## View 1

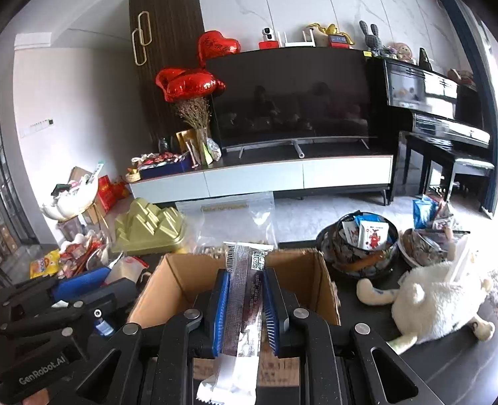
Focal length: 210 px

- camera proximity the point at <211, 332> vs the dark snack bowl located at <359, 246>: point at <211, 332>
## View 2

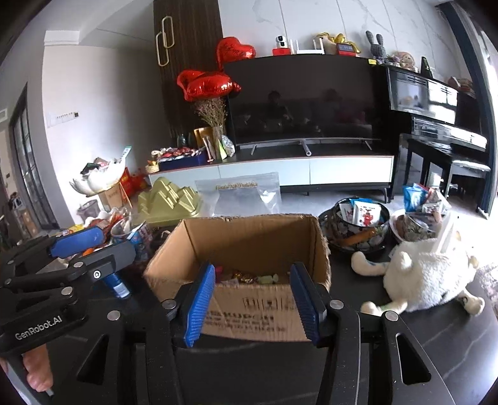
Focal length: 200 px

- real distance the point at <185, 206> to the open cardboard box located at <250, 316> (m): 0.32
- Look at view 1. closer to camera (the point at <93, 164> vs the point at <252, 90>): point at <252, 90>
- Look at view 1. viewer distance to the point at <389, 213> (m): 1.20
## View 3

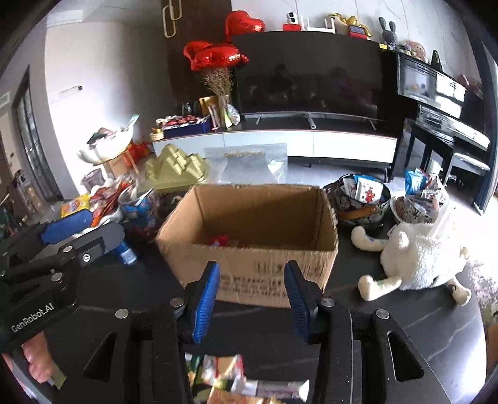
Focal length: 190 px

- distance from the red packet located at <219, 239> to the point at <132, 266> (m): 0.24
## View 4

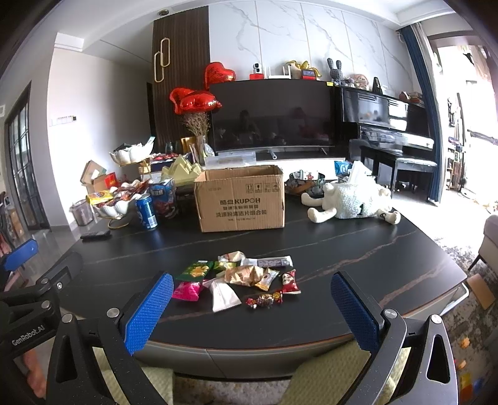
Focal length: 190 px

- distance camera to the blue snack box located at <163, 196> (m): 0.60
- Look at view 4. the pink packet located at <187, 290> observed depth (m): 0.31
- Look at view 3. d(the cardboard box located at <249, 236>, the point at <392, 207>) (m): 0.40
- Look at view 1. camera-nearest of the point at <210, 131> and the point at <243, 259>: point at <243, 259>
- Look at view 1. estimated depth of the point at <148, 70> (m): 1.30
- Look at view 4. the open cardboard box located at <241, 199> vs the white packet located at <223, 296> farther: open cardboard box
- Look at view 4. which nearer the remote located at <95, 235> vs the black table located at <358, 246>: black table
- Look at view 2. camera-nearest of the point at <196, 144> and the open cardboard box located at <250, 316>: open cardboard box located at <250, 316>
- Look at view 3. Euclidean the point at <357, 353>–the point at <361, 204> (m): 0.31
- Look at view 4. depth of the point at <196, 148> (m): 1.72
